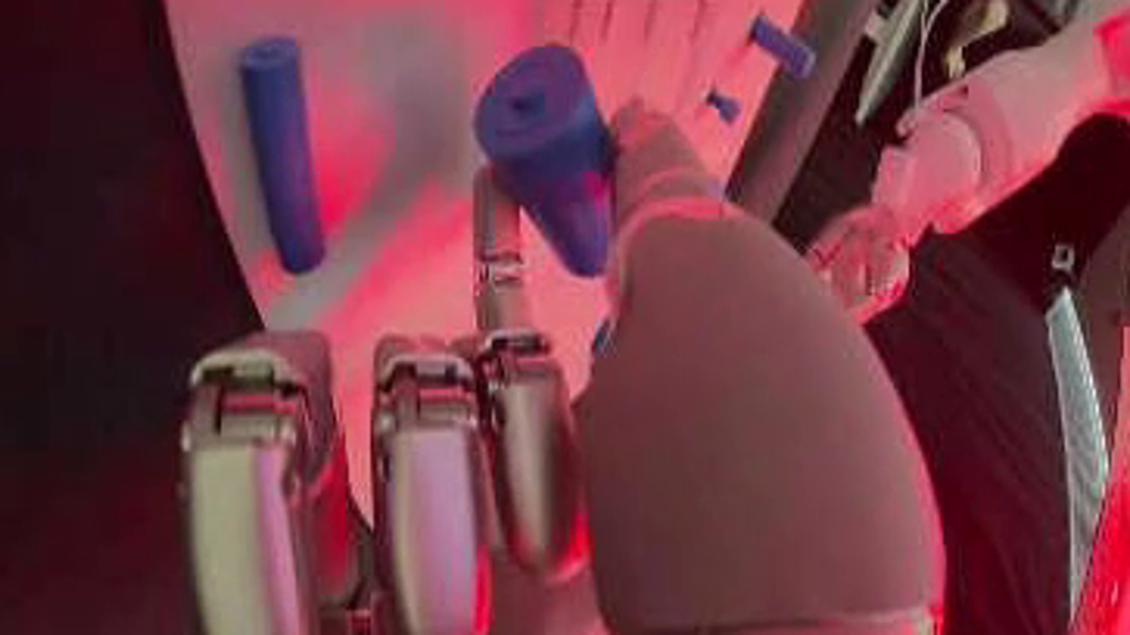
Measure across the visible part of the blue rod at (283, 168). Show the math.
Physical size ≈ 4.9 cm
Edges: (266, 38), (297, 273)
Size in pixels = √((297 - 266)² + (273 - 38)²) = 237 px
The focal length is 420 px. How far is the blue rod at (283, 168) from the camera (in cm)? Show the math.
Depth = focal length × physical size / size in pixels = 420 × 4.9 / 237 = 8.7 cm
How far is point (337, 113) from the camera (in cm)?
10.0
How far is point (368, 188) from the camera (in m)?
0.121
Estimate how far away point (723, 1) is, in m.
0.205
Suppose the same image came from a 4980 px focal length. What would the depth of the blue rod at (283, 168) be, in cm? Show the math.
Depth = focal length × physical size / size in pixels = 4980 × 4.9 / 237 = 103.0 cm
